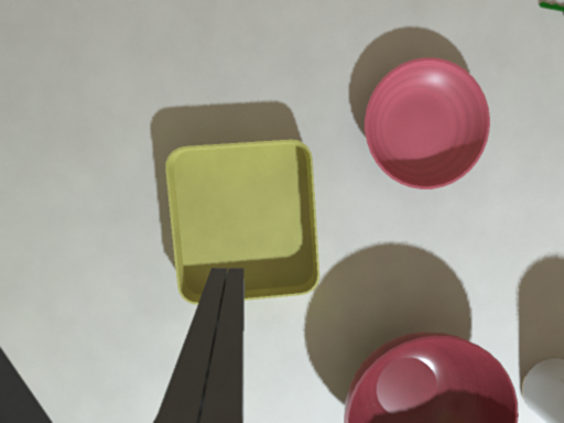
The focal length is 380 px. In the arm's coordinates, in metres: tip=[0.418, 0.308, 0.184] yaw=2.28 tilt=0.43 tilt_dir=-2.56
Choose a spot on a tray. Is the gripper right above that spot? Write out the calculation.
Tray: pixel (245, 216)
Spot straight below the gripper: (243, 213)
Gap right in the picture ≈ 0.001 m
Gap up in the picture ≈ -0.003 m
Picture right, in the arm's axes = (cos(yaw), sin(yaw)) = (cos(2.28), sin(2.28)) = (-0.651, 0.759)
Picture up, in the arm's axes = (-sin(yaw), cos(yaw)) = (-0.759, -0.651)
Move = gap right × picture right + gap up × picture up = 0.001 × (-0.651, 0.759) + (-0.003) × (-0.759, -0.651) = (0.002, 0.003) m
Target = tip + move = (0.418, 0.308) + (0.002, 0.003) = (0.420, 0.311) m
Distance to move = √(0.002² + 0.003²) = 0.004 m
Lined up (within 0.02 m)? 0.004 < 0.02, so yes
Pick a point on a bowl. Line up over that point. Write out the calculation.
Bowl: pixel (427, 123)
Spot straight below the gripper: (243, 213)
Gap right in the picture ≈ 0.199 m
Gap up in the picture ≈ 0.100 m
Picture right, in the arm's axes = (cos(yaw), sin(yaw)) = (cos(2.28), sin(2.28)) = (-0.651, 0.759)
Picture up, in the arm's axes = (-sin(yaw), cos(yaw)) = (-0.759, -0.651)
Move = gap right × picture right + gap up × picture up = 0.199 × (-0.651, 0.759) + 0.100 × (-0.759, -0.651) = (-0.205, 0.086) m
Target = tip + move = (0.418, 0.308) + (-0.205, 0.086) = (0.213, 0.394) m
Distance to move = √((-0.205)² + 0.086²) = 0.222 m
Already lined up (within 0.02 m)? 0.222 ≥ 0.02, so no
